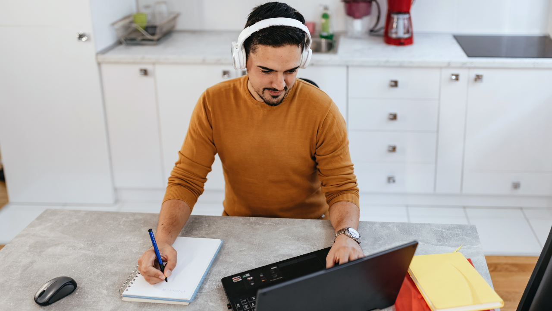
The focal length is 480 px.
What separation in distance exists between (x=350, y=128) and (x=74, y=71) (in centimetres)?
154

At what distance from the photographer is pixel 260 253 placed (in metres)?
1.21

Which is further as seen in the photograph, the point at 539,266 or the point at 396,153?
the point at 396,153

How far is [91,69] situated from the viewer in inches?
102

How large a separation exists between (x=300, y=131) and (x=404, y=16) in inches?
58.8

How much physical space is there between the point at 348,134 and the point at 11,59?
189 cm

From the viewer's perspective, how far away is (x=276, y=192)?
5.19 ft

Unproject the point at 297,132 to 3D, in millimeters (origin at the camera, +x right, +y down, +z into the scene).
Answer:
(68, -72, 1485)

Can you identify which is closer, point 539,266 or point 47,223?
point 539,266

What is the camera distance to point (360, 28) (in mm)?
2842

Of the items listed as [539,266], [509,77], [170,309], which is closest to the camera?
[539,266]

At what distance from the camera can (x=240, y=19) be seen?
304 centimetres

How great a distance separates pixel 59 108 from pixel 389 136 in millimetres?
1851

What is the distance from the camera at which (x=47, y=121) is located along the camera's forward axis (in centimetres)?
271

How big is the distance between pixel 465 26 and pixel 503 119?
707 mm

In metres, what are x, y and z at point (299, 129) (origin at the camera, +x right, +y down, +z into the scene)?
(0.07, -0.08, 1.48)

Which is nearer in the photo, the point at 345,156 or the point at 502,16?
the point at 345,156

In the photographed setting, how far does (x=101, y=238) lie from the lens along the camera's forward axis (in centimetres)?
129

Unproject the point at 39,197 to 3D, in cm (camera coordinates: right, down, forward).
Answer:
(-144, 25, 290)

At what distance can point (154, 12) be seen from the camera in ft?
9.85

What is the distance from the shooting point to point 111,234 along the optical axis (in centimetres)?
131

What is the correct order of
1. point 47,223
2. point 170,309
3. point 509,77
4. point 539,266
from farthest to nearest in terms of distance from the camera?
point 509,77, point 47,223, point 170,309, point 539,266

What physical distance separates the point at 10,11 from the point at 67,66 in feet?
1.27
